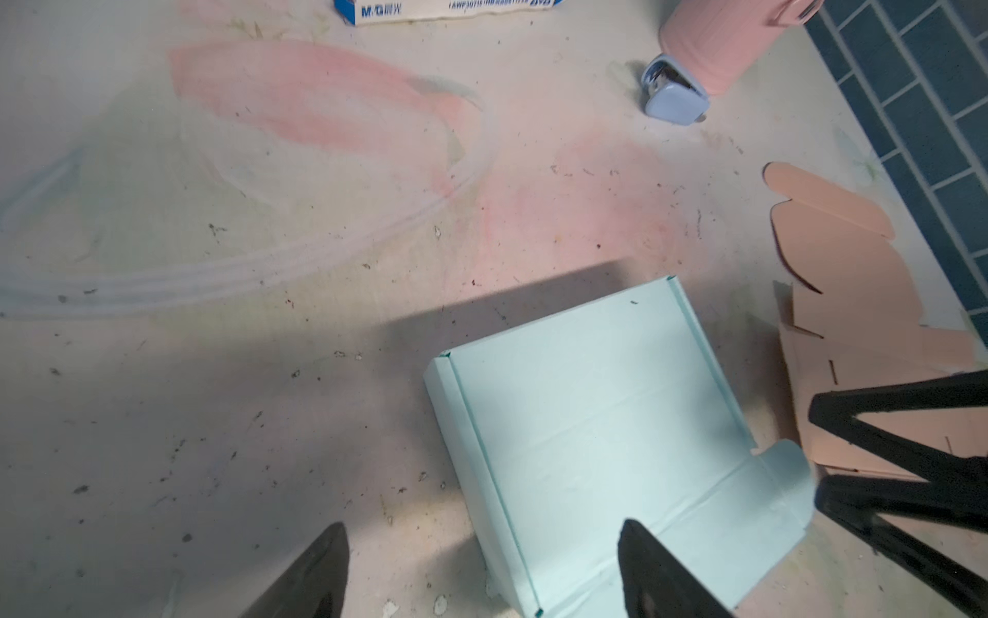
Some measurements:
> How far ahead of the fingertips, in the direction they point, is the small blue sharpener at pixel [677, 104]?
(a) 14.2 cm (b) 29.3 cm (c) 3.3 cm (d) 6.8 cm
(b)
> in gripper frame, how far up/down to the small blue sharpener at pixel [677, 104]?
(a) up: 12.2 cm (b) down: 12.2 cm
(a)
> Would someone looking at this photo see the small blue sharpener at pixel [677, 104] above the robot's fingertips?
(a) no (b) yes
(b)
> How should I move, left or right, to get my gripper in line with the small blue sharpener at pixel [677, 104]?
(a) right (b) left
(a)
